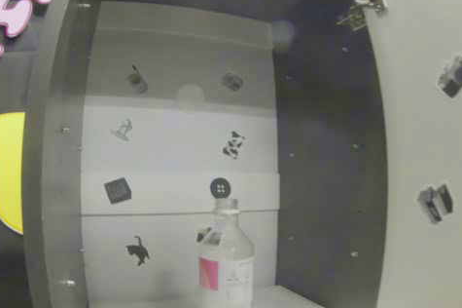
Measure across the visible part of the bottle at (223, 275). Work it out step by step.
Real size ≈ 1.8 cm
Edges: (199, 275), (254, 275)
Size in the image = 254 - 199 = 55 px
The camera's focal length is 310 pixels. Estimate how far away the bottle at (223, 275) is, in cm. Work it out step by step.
Depth = focal length * real size / size in the image = 310 * 1.8 / 55 = 10.1 cm
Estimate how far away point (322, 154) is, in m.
0.14
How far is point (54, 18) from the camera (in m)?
0.06
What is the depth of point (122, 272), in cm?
15.2
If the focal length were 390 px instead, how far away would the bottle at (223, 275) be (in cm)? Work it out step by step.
Depth = focal length * real size / size in the image = 390 * 1.8 / 55 = 12.8 cm
